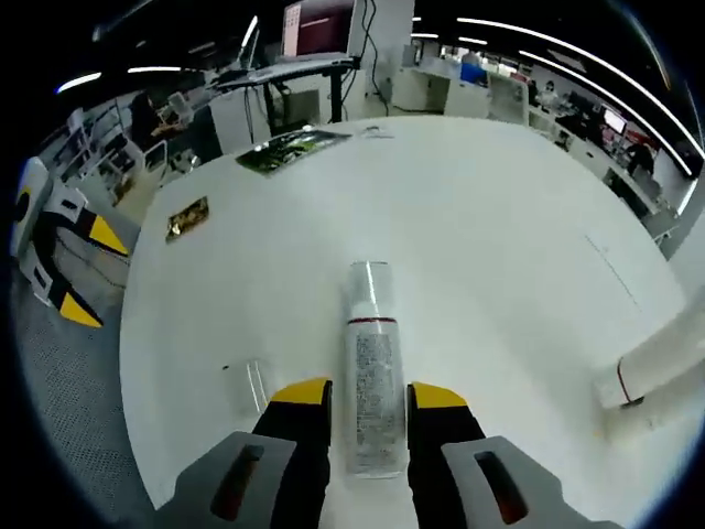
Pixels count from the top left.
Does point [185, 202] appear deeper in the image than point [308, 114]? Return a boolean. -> false
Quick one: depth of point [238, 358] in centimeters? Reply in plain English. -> 13.0 centimeters.
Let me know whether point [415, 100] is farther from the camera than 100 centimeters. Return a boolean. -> true
